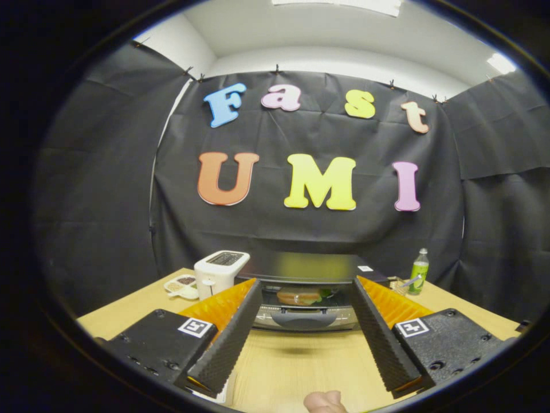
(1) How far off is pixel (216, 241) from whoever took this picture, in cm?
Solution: 87.7 centimetres
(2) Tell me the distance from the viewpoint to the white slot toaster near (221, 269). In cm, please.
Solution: 46.1 centimetres
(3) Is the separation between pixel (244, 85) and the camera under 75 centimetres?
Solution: no
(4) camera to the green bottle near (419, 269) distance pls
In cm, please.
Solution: 47.9 centimetres
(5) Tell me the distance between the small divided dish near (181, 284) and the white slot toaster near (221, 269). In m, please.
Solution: 0.278 metres
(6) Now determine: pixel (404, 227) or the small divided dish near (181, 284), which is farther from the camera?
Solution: pixel (404, 227)
